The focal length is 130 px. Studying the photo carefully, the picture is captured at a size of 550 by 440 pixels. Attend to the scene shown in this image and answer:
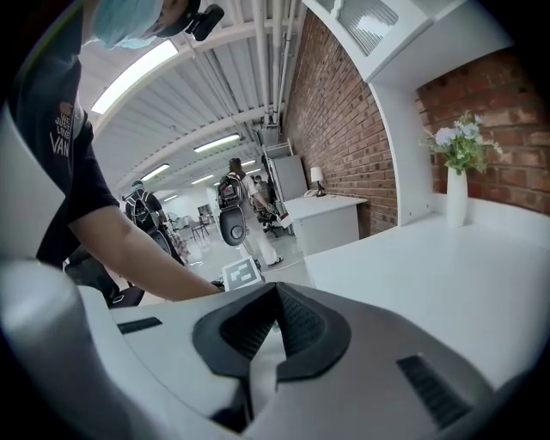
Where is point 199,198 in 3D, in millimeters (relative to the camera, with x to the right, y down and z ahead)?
(-2612, -707, 3996)

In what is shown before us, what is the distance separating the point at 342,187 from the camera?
1255 mm

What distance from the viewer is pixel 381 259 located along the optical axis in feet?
0.857

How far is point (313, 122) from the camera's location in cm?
138.2

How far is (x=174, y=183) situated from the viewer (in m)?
3.846

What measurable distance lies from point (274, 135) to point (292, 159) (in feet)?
5.730

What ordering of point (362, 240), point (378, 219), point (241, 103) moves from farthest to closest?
point (241, 103)
point (378, 219)
point (362, 240)

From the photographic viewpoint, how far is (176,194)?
3.929 meters

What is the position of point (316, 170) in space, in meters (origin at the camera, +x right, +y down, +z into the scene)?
(0.498, -0.611, 1.550)

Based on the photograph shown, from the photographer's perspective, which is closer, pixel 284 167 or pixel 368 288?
pixel 368 288

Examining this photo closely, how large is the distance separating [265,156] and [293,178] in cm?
89.1

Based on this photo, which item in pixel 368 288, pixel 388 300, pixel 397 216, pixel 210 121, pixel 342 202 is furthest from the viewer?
pixel 210 121

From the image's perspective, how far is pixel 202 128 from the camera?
2.444m

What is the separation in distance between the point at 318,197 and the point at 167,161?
14.916 feet

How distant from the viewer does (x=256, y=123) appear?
302.2 cm

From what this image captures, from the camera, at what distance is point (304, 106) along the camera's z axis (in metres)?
1.419

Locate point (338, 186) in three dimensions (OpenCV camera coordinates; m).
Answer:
(0.677, -0.356, 1.347)

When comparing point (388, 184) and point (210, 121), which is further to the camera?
point (210, 121)

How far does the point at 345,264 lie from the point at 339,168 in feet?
3.937

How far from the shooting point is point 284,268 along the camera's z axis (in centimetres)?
164.0

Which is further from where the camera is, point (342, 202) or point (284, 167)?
point (284, 167)

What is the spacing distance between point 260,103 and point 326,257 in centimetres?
328.6

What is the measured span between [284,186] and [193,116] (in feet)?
7.813
